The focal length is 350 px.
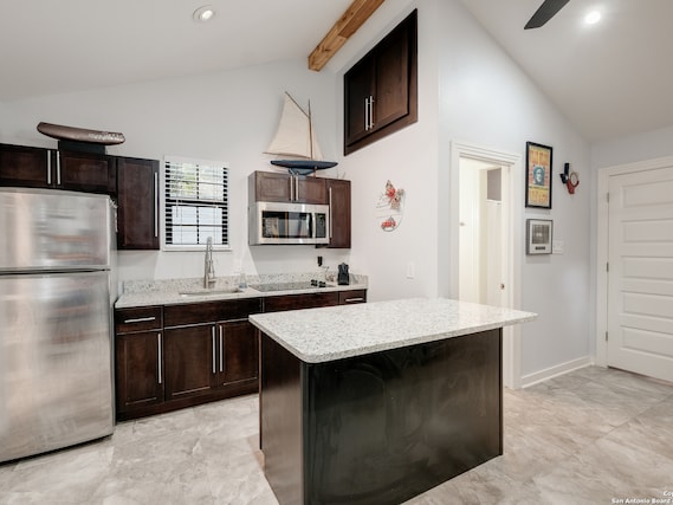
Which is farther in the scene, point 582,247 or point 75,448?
point 582,247

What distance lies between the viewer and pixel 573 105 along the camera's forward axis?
11.4 feet

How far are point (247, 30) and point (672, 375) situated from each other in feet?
16.4

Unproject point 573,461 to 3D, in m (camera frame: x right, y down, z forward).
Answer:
(1.45, 1.29, 2.14)

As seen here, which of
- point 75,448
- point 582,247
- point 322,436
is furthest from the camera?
point 582,247

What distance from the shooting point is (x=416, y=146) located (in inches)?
114

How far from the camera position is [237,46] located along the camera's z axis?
314 centimetres

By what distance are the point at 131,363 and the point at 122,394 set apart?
233 millimetres

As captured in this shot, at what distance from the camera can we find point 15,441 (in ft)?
6.92

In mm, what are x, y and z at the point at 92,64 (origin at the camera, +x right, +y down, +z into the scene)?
(-1839, -1419, 2601)

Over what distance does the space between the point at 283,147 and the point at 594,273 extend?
146 inches

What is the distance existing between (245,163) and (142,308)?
1.78 meters

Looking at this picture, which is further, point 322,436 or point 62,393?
point 62,393

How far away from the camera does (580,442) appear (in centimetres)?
235

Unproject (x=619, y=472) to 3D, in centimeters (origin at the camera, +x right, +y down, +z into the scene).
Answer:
(165, 128, 203)

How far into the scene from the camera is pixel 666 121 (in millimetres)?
3271

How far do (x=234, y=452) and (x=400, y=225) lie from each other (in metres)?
2.17

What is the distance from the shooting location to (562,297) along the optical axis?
3.58 meters

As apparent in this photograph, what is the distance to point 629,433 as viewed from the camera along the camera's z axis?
8.05 feet

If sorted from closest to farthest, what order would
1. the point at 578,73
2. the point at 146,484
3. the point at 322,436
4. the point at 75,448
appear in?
the point at 322,436 < the point at 146,484 < the point at 75,448 < the point at 578,73

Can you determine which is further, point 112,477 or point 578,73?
point 578,73

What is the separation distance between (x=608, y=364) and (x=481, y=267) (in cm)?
165

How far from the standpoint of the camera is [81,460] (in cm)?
217
